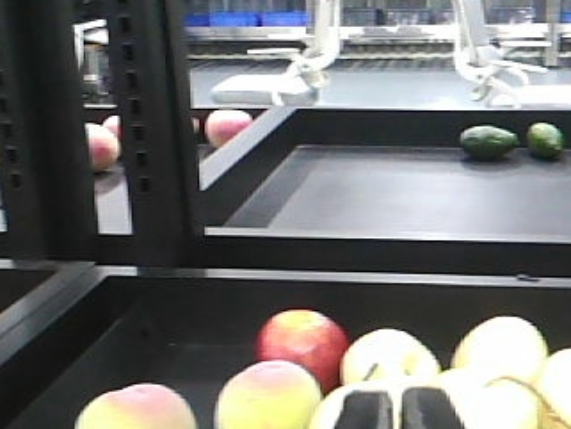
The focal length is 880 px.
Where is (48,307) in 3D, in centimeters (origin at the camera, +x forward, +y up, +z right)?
(77.7, -7.9, -19.9)

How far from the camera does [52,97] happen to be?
88.3 cm

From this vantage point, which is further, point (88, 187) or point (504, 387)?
point (88, 187)

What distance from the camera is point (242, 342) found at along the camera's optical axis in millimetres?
828

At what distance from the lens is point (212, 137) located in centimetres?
154.6

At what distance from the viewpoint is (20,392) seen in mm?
696

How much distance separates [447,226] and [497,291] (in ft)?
1.197

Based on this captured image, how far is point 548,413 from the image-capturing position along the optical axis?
1.921 feet

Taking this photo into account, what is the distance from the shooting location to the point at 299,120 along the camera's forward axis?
156.7cm

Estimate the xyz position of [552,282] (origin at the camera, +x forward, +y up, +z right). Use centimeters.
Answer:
(75.5, -6.0, 23.4)

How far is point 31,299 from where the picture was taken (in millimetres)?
798

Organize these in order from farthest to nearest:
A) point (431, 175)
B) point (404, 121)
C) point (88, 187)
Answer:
point (404, 121), point (431, 175), point (88, 187)

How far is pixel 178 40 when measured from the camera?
0.862 meters

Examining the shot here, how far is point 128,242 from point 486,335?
429 millimetres

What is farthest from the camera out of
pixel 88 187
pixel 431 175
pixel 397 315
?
pixel 431 175

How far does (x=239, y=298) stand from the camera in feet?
2.675

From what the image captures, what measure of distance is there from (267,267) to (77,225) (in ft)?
0.641

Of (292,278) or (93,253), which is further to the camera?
(93,253)

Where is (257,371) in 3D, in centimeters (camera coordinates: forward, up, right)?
(64.9, -11.5, -2.1)

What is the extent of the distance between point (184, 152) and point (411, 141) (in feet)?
2.450

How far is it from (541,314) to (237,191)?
21.10 inches

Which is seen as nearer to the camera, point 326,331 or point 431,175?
point 326,331

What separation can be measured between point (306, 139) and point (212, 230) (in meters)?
0.677
